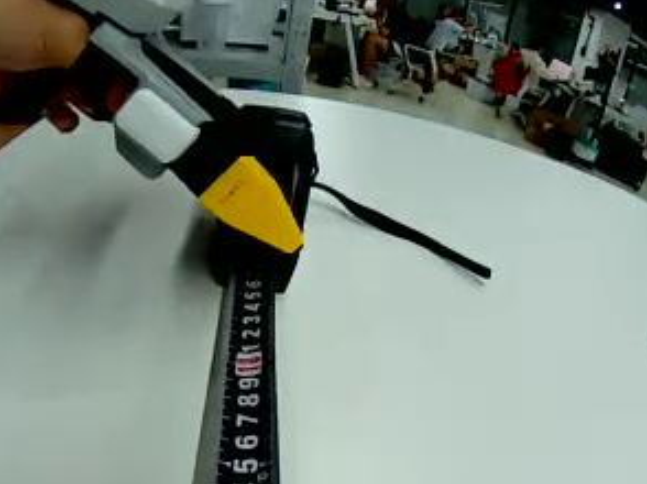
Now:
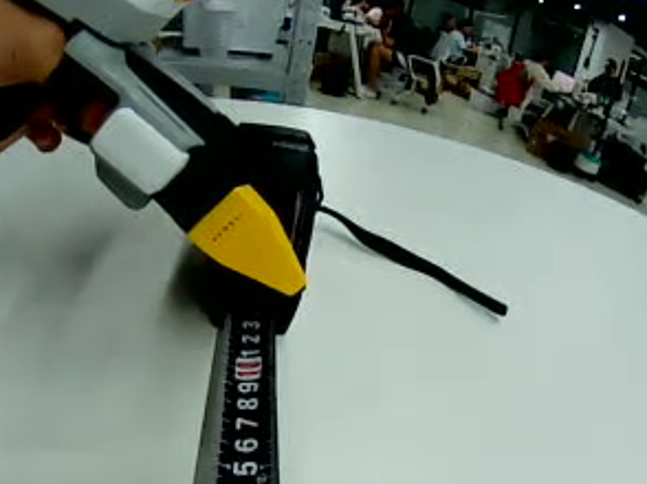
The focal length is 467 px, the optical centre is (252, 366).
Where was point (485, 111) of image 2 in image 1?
[482, 99]
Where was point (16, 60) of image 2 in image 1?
[46, 46]
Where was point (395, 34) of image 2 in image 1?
[390, 24]
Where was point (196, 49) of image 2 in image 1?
[194, 42]
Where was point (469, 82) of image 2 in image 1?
[466, 71]
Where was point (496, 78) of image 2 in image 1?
[492, 66]
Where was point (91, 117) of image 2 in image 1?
[113, 97]
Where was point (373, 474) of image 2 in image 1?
[368, 411]
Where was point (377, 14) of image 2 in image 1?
[372, 4]
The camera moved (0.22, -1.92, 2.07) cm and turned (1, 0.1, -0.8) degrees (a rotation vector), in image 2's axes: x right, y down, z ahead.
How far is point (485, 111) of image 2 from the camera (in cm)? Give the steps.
In image 1: (482, 99)
Lens distortion: too large to triangulate
Depth: about 423.7 cm
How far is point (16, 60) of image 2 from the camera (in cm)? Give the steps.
In image 1: (46, 46)
Lens distortion: too large to triangulate
Depth: about 13.6 cm
